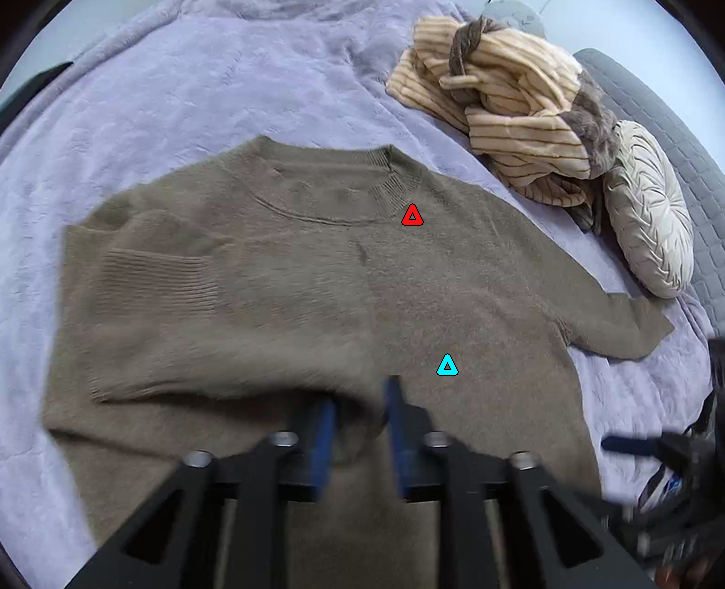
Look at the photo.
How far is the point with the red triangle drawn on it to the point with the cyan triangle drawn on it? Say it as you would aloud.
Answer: eleven centimetres
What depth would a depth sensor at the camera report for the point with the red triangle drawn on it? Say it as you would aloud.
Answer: twenty centimetres
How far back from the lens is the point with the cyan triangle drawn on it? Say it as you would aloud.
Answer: fifteen centimetres
